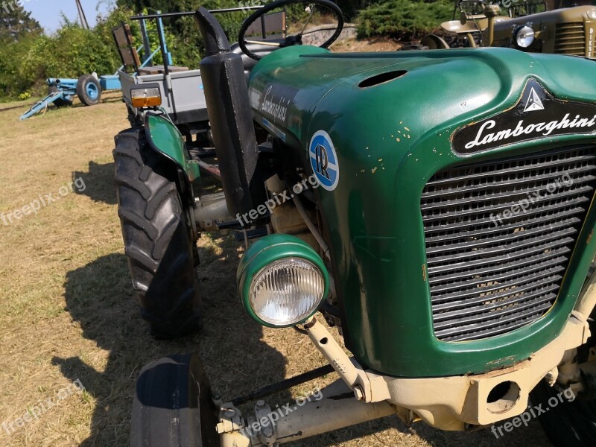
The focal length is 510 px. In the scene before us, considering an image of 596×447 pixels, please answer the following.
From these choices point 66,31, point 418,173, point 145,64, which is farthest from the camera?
point 66,31

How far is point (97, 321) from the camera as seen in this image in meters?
3.26

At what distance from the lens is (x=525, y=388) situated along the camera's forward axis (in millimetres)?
1401

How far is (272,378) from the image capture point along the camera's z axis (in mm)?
2607

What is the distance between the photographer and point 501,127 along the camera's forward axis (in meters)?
1.16

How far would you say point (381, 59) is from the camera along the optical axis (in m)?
1.66

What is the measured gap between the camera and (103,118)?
464 inches

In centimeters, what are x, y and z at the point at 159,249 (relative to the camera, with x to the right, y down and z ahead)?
(-66, 12, 243)

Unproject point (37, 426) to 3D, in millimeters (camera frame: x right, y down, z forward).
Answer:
(-1235, 963, 2414)

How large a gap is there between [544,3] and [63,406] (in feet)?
17.3

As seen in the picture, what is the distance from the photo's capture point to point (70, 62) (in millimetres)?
19250

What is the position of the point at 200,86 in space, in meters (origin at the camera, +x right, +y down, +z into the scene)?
(-0.96, -1.34, 5.00)

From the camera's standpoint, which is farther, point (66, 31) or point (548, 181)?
point (66, 31)

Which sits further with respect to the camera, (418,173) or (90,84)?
(90,84)

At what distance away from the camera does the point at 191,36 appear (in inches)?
756

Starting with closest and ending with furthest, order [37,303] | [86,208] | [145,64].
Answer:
[37,303], [86,208], [145,64]

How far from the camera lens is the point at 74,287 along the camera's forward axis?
3682 mm

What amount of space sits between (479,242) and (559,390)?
1.05 meters

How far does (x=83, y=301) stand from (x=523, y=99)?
3.16 metres

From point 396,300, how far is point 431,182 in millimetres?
309

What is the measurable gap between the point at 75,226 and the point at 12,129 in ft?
27.1

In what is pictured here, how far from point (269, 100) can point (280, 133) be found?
29 centimetres

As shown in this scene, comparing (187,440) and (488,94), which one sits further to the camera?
(187,440)
